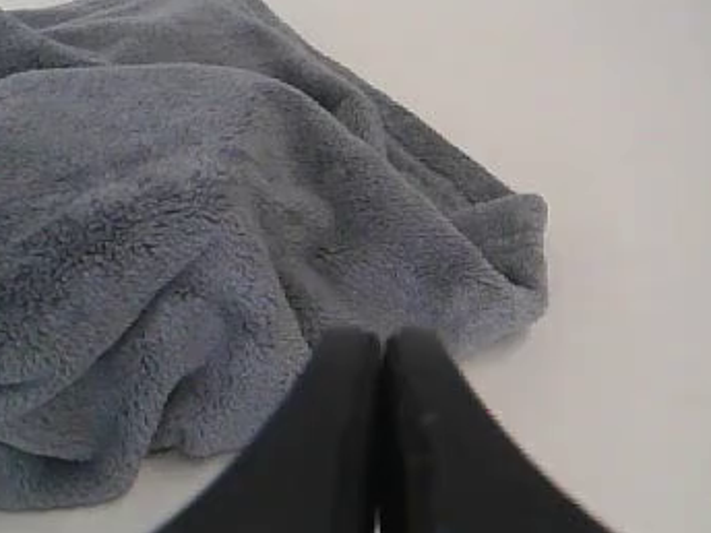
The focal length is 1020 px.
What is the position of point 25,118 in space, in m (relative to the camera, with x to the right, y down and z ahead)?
(-0.101, -0.045, 0.311)

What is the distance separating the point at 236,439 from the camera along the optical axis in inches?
12.71

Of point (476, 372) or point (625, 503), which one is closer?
point (625, 503)

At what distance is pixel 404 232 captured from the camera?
33.7 centimetres

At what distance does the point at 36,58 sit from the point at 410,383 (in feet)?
1.109

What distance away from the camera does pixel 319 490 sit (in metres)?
0.082

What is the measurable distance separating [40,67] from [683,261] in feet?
0.905

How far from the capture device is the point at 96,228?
0.270 metres

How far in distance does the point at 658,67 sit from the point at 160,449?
0.377m

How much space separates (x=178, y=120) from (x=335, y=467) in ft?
0.786

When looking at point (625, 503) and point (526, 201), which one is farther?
point (526, 201)

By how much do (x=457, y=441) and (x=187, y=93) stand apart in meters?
0.256

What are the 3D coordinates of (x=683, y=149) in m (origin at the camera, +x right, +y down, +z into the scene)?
(0.163, -0.058, 0.504)

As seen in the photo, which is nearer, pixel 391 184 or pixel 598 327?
pixel 391 184

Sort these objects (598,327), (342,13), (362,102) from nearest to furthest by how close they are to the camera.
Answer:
(598,327) → (362,102) → (342,13)

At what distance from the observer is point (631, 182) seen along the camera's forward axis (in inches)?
18.80

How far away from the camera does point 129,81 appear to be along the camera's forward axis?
335 mm

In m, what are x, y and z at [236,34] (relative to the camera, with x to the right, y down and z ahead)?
(-0.057, -0.112, 0.483)

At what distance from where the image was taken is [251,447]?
0.296 feet

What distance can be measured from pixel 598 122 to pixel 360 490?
1.503ft

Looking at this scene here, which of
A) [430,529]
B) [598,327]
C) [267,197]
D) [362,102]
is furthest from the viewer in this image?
[362,102]

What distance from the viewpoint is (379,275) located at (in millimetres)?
339

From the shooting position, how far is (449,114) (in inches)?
20.26
